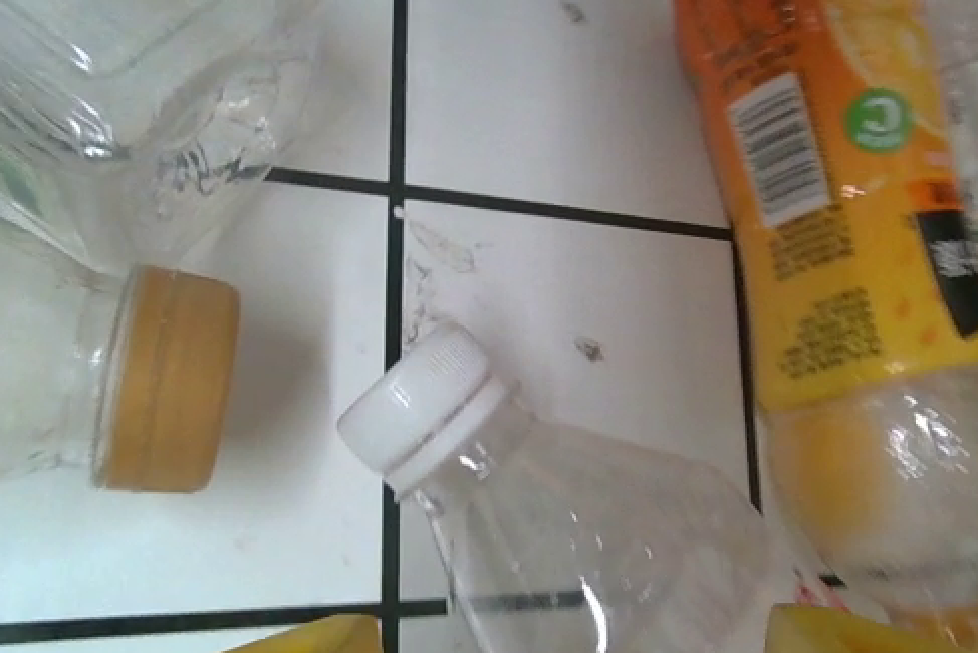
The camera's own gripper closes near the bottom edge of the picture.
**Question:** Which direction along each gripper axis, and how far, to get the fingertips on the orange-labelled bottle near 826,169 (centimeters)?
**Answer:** right 6.1 cm / up 2.9 cm / forward 11.7 cm

